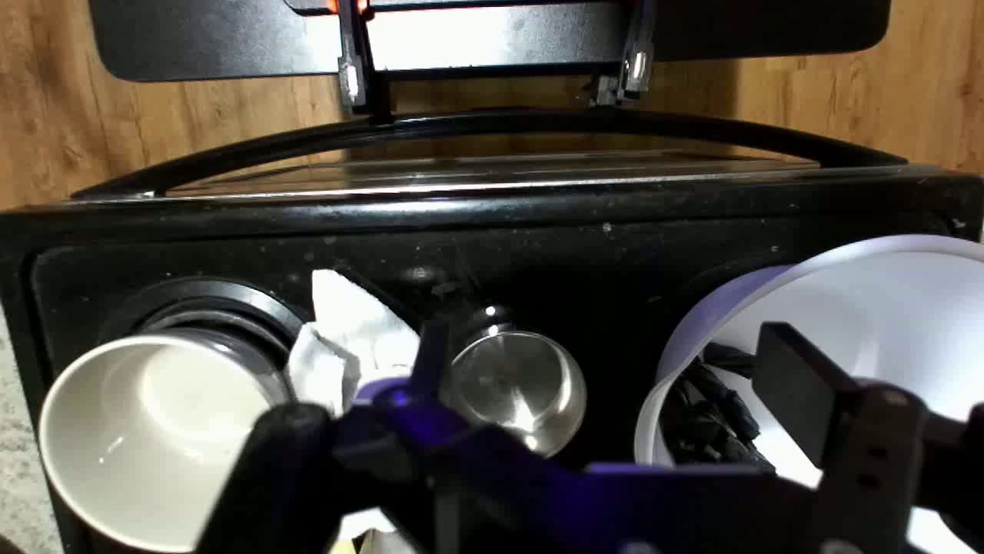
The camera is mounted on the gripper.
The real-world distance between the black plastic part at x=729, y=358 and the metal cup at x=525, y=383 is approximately 15.9cm.
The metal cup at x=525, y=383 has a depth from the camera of 46.0cm.
